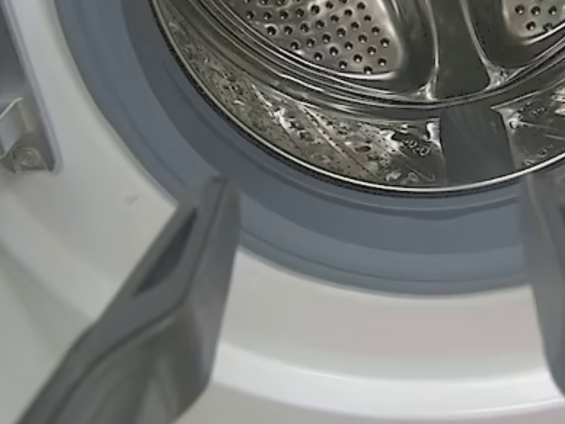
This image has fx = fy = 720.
Seen from the camera, the surface at (423,89) lies at a depth of 731 millimetres.
Measured point to point, the surface at (427,115) and the surface at (388,41) are 85 millimetres apart.
Between the surface at (37,308) and the surface at (312,64), the one more in the foreground is the surface at (37,308).
